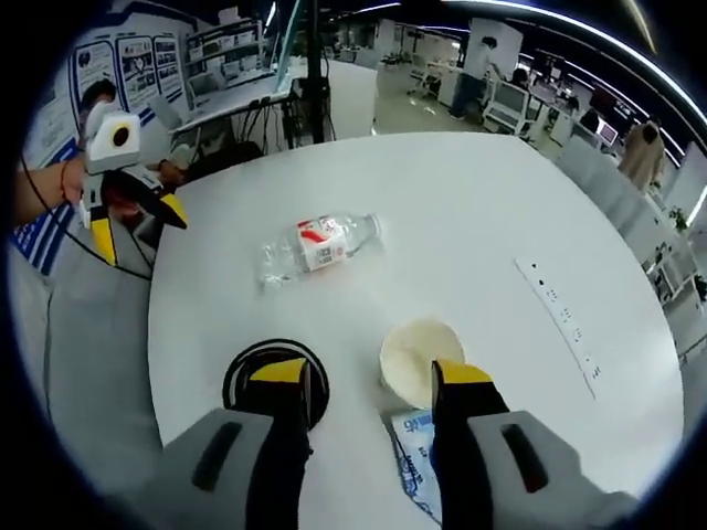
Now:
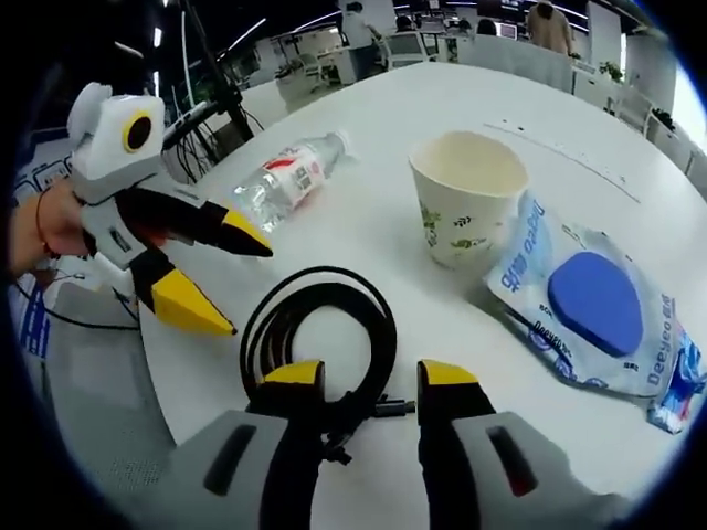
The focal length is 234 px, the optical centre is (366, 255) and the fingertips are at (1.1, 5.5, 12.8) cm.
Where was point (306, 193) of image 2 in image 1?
[324, 266]
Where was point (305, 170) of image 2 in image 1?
[330, 251]
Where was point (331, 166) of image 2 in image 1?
[360, 245]
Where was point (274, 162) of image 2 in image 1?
[308, 231]
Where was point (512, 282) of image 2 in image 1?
[412, 425]
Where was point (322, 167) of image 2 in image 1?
[347, 249]
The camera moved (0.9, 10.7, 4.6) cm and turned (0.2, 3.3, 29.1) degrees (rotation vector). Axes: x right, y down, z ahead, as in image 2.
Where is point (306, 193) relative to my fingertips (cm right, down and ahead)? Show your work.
In image 1: (324, 266)
Lens distortion: small
Without the rotation = (324, 266) rotated by (-0.2, -3.3, -29.1) degrees = (322, 290)
Parallax in y = 290 - 193 = 97 px
Pixels from centre = 290 - 255 = 35 px
Depth = (focal length × move down - pixels from centre × move ahead) / parallax = (234 × 10.7 - 35 × 4.6) / 97 = (2503.8 - 161) / 97 = 2342.8 / 97 = 24.2 cm
Right of the camera ≈ -6.4 cm
Down from the camera ≈ -6.7 cm
From the fingertips = (right, down, depth) - fingertips = (-6.4, -6.7, 24.2) - (1.1, 5.5, 12.8) = (-7.5, -12.2, 11.4) cm
If I closed now, would that point be between the fingertips? no
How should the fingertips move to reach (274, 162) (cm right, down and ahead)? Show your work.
In image 1: (308, 231)
Lens distortion: too large to triangulate
Depth by eye ≈ 21.3 cm
Right of the camera ≈ -9.4 cm
Down from the camera ≈ -9.6 cm
From the fingertips = (right, down, depth) - fingertips = (-9.4, -9.6, 21.3) - (1.1, 5.5, 12.8) = (-10.5, -15.1, 8.5) cm
If I closed now, would that point be between the fingertips? no
